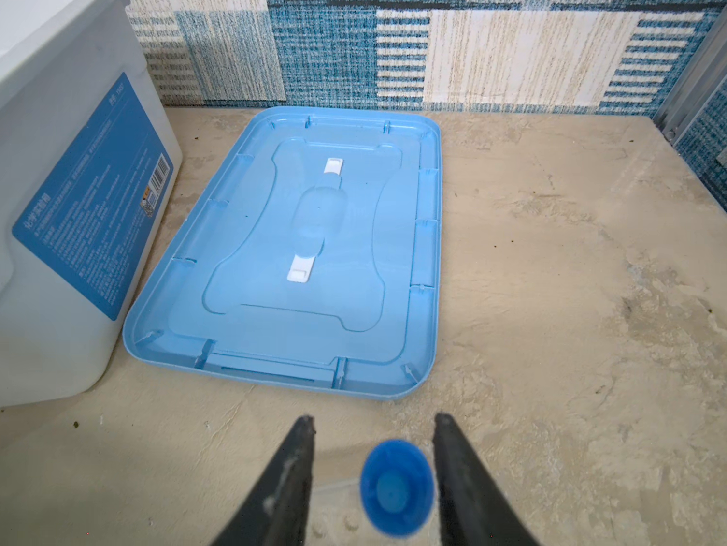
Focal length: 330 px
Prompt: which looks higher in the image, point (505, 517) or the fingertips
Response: The fingertips

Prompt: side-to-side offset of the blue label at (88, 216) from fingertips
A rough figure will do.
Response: Left by 8 inches

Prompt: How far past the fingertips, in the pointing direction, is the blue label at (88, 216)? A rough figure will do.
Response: Approx. 6 inches

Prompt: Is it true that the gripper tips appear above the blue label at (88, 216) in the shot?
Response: No

